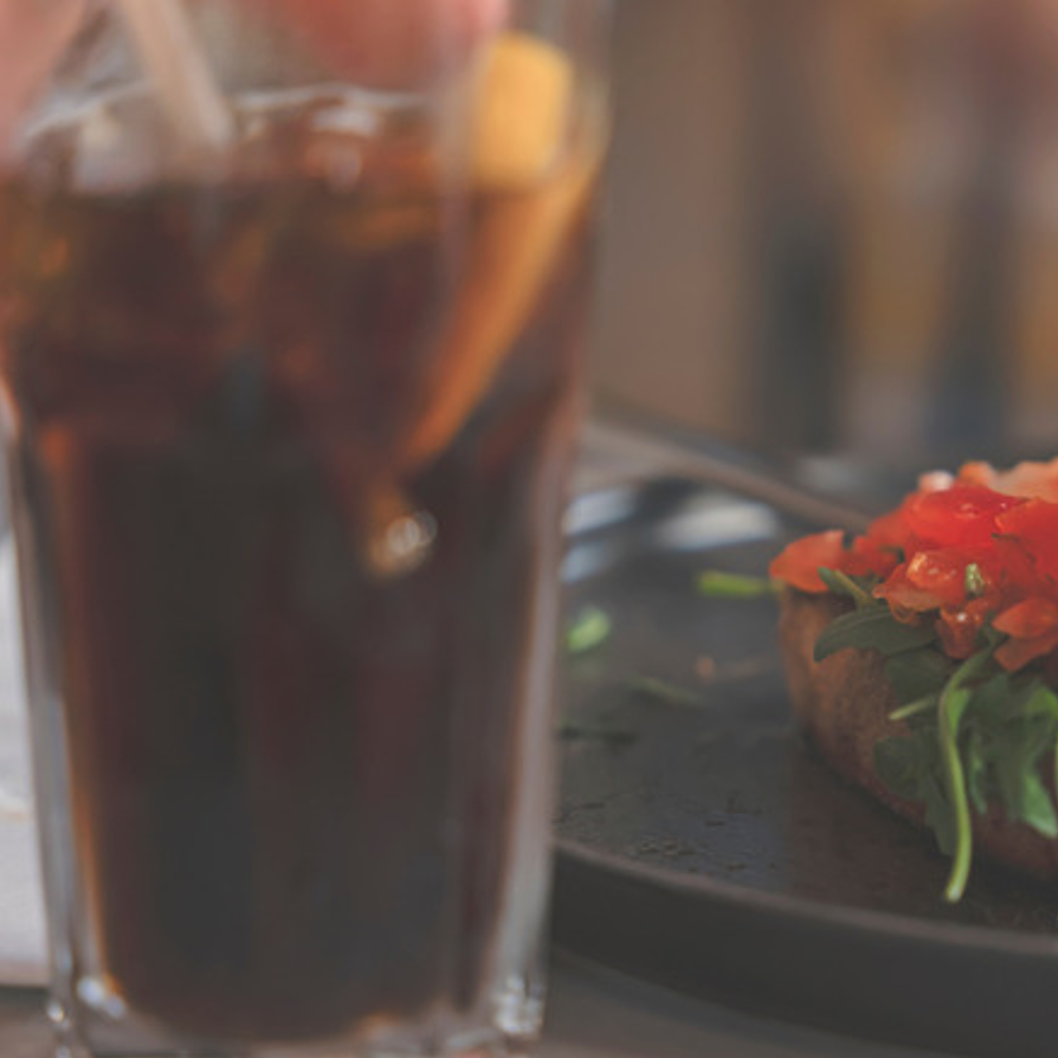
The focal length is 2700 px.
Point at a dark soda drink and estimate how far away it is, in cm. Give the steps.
Location: (286, 570)
Endpoints: (279, 119), (301, 1035)
Apparent span = √((301 − 279)² + (1035 − 119)²) = 916 px
Physical span ≈ 11.0 cm
Depth = focal length × physical span ÷ apparent span = 2700 × 11.0 ÷ 916 = 32.4 cm
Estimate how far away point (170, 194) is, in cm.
31.0
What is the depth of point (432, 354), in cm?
31.7
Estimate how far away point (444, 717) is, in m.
0.328
